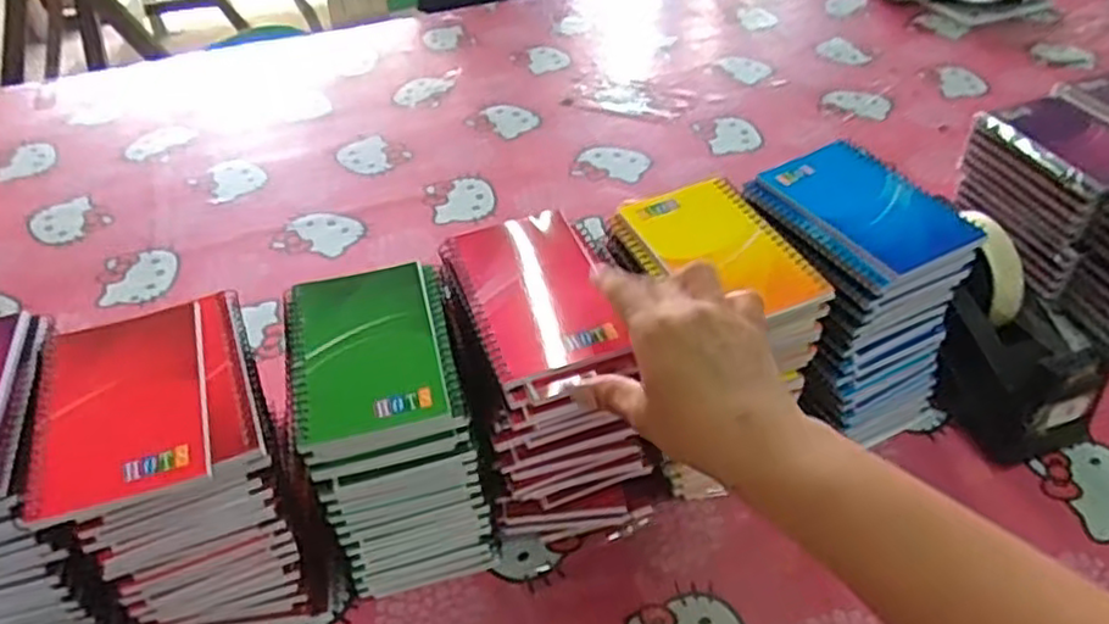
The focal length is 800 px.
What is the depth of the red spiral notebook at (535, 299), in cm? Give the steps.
Edges: (509, 219), (581, 372)
Physical size ≈ 10.2 cm
Apparent size = √((581 − 509)² + (372 − 219)²) = 169 px
Distance from the camera = focal length × physical size ÷ apparent size = 800 × 10.2 ÷ 169 = 48.3 cm
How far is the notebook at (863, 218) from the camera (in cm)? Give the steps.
Edges: (744, 190), (983, 238)
Physical size ≈ 16.3 cm
Apparent size = √((983 − 744)² + (238 − 190)²) = 244 px
Distance from the camera = focal length × physical size ÷ apparent size = 800 × 16.3 ÷ 244 = 53.4 cm
